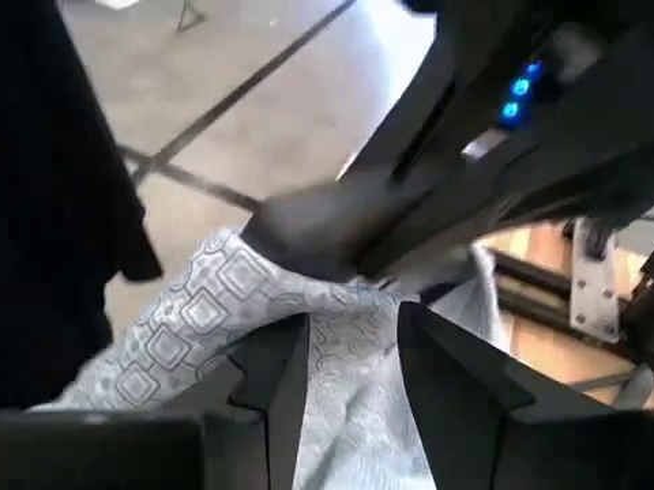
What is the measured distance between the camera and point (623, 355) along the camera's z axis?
1.573ft

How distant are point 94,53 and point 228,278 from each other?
2.938m

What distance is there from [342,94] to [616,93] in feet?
8.228

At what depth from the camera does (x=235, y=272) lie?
9.3cm

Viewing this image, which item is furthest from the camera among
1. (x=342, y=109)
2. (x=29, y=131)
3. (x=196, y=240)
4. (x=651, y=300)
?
(x=342, y=109)

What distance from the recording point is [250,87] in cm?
243.1

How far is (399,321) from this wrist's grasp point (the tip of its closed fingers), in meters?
0.011

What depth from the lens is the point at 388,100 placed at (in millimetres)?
2519

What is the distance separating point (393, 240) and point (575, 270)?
50.6cm

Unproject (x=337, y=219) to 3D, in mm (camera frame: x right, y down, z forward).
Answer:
(3, -6, 114)

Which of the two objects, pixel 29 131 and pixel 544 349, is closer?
pixel 29 131

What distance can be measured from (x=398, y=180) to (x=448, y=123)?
0.021 m

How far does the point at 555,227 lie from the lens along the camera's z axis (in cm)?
61.4

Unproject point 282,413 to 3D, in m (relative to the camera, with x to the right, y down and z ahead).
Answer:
(-0.007, 0.025, 0.066)

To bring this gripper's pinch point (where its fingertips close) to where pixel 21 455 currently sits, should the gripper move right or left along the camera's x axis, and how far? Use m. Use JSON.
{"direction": "left", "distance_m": 0.032}

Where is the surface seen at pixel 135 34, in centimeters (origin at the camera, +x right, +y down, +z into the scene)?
(-118.9, -130.6, 269.7)

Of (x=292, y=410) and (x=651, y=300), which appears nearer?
(x=292, y=410)

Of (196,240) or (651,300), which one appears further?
(196,240)

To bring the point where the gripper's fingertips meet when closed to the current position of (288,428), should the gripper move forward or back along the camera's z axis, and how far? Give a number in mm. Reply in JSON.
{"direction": "back", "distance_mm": 37}

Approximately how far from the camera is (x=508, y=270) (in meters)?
0.525

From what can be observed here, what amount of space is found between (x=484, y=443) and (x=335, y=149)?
2108mm

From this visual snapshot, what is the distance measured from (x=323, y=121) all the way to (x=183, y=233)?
101.7 centimetres

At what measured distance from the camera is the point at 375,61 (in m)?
2.830

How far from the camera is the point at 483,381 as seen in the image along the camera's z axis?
0.066 metres

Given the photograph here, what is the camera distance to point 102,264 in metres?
0.328

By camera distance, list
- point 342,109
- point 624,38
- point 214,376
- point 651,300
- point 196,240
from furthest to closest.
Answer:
point 342,109
point 196,240
point 651,300
point 624,38
point 214,376

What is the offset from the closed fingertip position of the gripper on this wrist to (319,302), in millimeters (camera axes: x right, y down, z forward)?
(-9, -7, -11)
